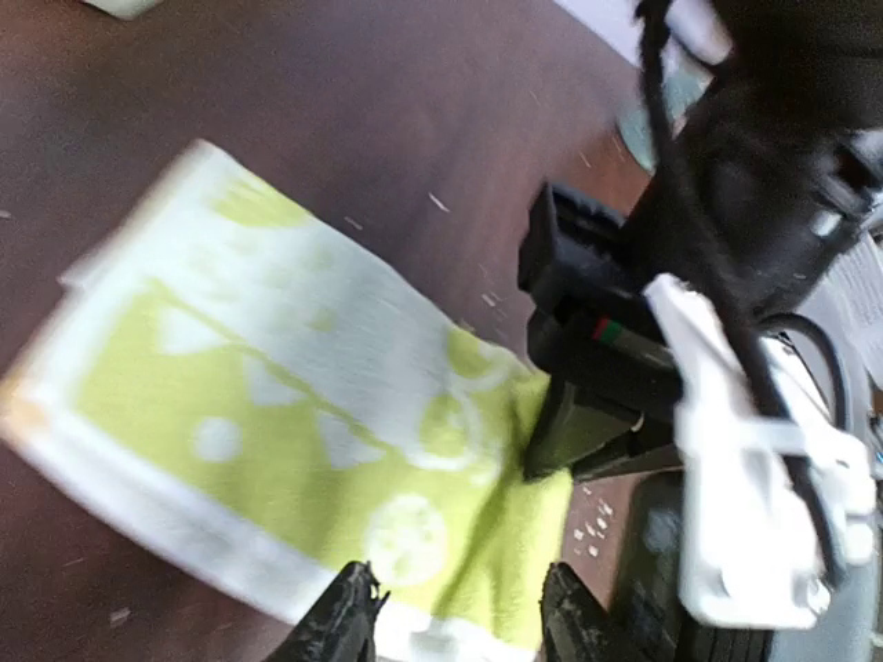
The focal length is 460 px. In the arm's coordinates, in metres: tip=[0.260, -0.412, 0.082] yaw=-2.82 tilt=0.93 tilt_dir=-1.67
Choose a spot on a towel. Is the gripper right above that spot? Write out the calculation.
Towel: pixel (237, 386)
Spot straight below the gripper: (358, 560)
Error right in the image: about -0.049 m
Error up in the image: about 0.054 m
Image right, in the arm's axes = (cos(yaw), sin(yaw)) = (cos(-2.82), sin(-2.82)) = (-0.949, -0.316)
Image up, in the arm's axes = (-sin(yaw), cos(yaw)) = (0.316, -0.949)
Move = error right * image right + error up * image up = -0.049 * (-0.949, -0.316) + 0.054 * (0.316, -0.949) = (0.064, -0.036) m
Goal = tip + move = (0.260, -0.412) + (0.064, -0.036) = (0.324, -0.448) m
Length of the move = sqrt(0.064^2 + (-0.036)^2) = 0.073 m
Lined up (within 0.02 m)? 0.073 >= 0.02, so no
